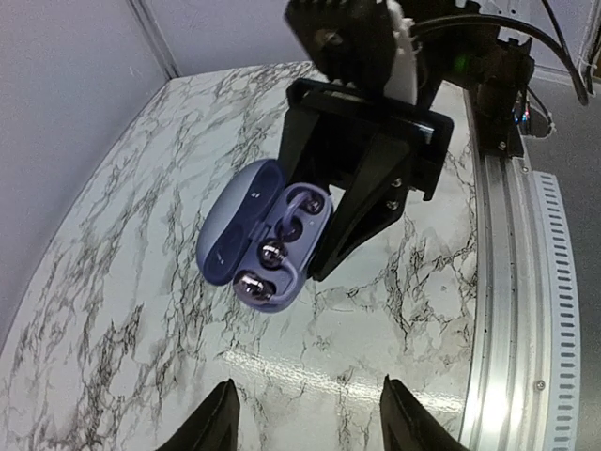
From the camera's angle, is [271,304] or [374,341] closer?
[271,304]

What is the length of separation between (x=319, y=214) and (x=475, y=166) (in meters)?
0.330

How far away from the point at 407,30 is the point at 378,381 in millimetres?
271

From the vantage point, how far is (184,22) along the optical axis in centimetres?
63.1

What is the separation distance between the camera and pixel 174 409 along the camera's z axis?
0.284 meters

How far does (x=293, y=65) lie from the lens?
0.608 m

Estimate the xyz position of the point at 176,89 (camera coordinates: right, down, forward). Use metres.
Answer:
(-0.319, -0.348, 0.678)

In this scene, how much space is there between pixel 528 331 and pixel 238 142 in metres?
0.479

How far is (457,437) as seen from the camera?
219 millimetres

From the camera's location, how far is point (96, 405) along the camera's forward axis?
0.297 meters

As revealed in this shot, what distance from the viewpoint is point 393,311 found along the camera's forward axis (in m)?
0.299

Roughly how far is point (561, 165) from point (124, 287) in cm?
64.0

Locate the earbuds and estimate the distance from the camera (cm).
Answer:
(273, 250), 13.6 cm

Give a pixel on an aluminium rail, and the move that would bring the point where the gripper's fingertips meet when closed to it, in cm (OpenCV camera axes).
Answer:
(512,282), offset (21.8, 0.0, 19.3)

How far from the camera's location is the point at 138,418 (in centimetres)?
28.2

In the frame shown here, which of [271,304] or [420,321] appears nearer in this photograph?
[271,304]

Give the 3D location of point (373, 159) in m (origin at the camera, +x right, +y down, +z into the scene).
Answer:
(0.032, -0.035, 0.146)

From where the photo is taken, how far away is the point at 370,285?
0.319 meters

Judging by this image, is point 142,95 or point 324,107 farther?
point 142,95
